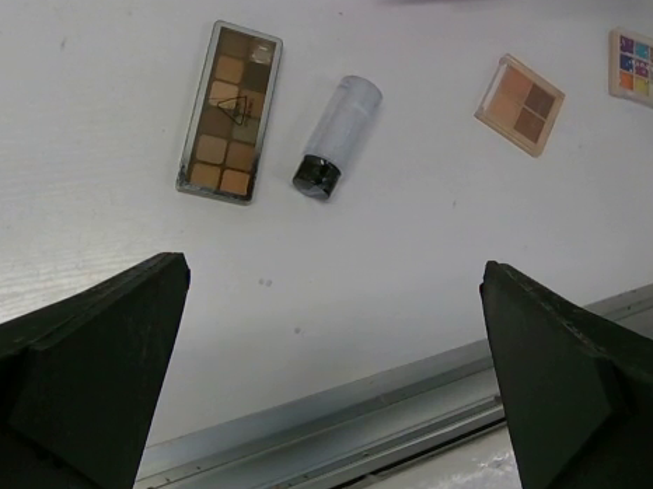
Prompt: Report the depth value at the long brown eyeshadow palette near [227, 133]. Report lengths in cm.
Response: The camera is 38.7 cm from the long brown eyeshadow palette near [227, 133].

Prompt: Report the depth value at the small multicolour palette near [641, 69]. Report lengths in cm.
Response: The camera is 53.8 cm from the small multicolour palette near [641, 69].

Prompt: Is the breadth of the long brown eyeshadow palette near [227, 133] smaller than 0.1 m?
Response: Yes.

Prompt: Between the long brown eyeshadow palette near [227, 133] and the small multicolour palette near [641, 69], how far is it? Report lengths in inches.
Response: Around 16.1 in.

